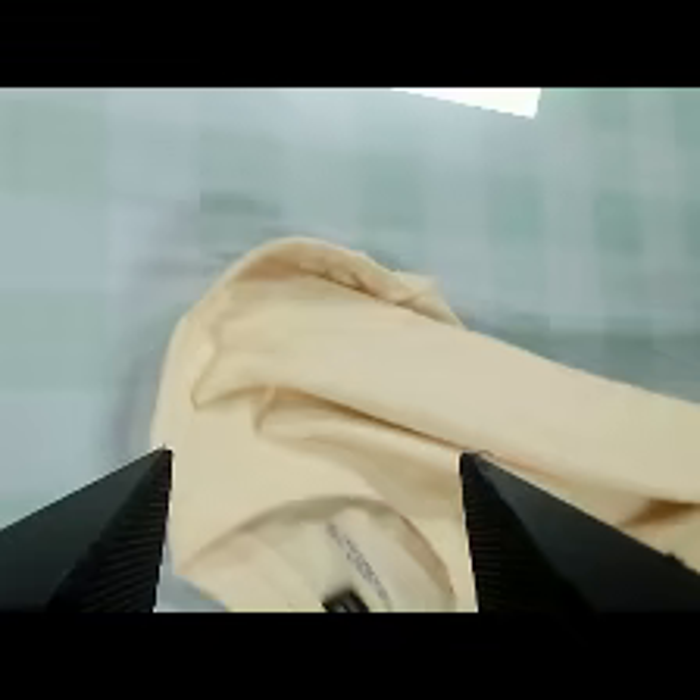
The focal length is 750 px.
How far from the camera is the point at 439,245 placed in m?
0.36

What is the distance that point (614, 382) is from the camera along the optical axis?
394 millimetres

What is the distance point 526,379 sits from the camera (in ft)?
1.20

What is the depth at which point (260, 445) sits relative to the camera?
305mm

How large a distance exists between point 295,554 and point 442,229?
17.0 centimetres

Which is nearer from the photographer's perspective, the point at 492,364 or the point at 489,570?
the point at 489,570

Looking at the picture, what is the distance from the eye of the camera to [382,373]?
0.33 meters

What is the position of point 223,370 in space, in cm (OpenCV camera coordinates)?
(-4.1, 0.3, 30.1)

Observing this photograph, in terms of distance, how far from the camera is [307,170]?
1.107 ft

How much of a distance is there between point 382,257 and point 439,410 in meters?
0.07

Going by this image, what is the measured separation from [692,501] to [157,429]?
0.944 feet

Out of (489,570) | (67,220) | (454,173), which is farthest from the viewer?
(454,173)

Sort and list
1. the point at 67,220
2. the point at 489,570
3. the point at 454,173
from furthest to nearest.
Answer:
the point at 454,173, the point at 67,220, the point at 489,570

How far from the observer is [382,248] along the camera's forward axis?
349mm

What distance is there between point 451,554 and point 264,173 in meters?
0.19

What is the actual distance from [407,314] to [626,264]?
0.15 m

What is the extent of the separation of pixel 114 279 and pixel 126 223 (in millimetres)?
23

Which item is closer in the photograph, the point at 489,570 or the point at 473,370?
the point at 489,570

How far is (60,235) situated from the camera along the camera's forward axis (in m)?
0.28

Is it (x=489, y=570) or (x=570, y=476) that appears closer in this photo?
(x=489, y=570)

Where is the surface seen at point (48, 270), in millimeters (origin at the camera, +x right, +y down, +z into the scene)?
(-103, -34, 279)

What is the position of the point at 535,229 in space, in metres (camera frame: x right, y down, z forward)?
(0.110, -0.070, 0.396)

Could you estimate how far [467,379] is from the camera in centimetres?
35.1
